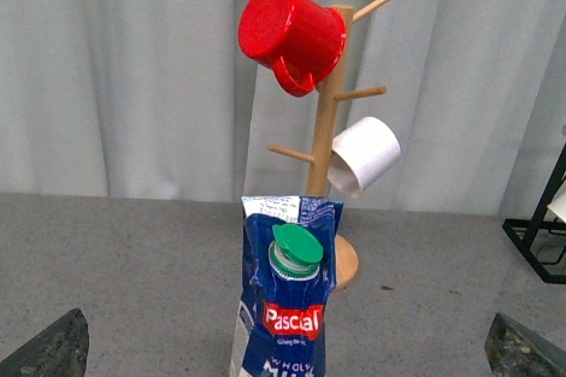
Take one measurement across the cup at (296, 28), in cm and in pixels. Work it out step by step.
True size: about 6.8 cm
Opposite edges: (264, 65), (318, 4)
Size in the image = sqrt((318 - 264)^2 + (65 - 4)^2) = 81 px
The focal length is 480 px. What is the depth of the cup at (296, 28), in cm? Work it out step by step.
Depth = focal length * true size / size in the image = 480 * 6.8 / 81 = 40.3 cm
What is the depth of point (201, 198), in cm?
70.9
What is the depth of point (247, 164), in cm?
66.5
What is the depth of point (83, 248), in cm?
59.5
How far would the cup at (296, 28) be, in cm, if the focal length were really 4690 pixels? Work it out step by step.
Depth = focal length * true size / size in the image = 4690 * 6.8 / 81 = 393.7 cm
